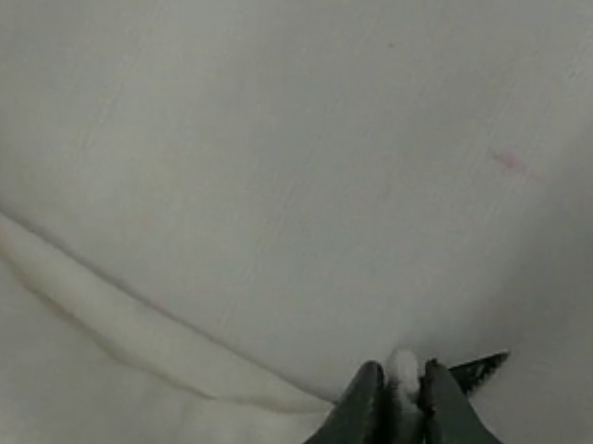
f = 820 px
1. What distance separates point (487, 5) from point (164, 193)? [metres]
0.070
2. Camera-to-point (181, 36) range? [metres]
0.159
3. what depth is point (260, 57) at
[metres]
0.158
